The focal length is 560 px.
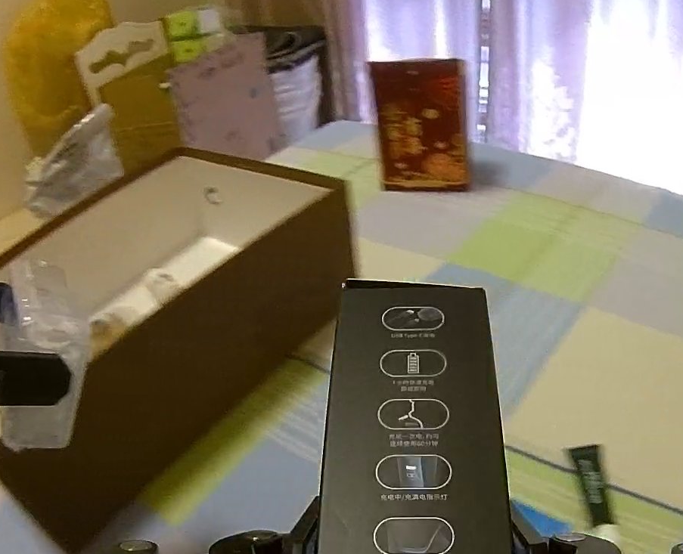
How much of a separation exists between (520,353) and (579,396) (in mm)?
60

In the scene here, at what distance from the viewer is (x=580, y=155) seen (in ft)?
4.776

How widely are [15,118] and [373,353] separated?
174.2 centimetres

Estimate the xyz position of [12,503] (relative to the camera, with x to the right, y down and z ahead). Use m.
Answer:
(-0.253, 0.156, 0.349)

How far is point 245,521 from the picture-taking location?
0.322m

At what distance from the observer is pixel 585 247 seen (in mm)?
514

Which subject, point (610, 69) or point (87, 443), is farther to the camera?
point (610, 69)

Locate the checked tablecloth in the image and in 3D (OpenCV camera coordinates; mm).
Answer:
[642, 323], at (244, 31, 415)

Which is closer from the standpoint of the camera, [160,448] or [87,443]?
[87,443]

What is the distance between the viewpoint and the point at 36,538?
32.2cm

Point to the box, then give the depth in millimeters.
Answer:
[234,323], 386 millimeters

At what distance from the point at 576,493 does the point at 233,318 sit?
0.825 feet

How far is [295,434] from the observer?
1.238ft

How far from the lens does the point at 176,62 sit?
141.8 centimetres

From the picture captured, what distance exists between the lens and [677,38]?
1114 mm

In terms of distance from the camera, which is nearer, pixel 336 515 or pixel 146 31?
pixel 336 515

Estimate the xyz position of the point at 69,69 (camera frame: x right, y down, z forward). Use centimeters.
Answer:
(-74.9, -59.3, 135.6)

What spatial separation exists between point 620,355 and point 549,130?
123.7 centimetres

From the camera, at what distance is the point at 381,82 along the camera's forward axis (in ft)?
1.886
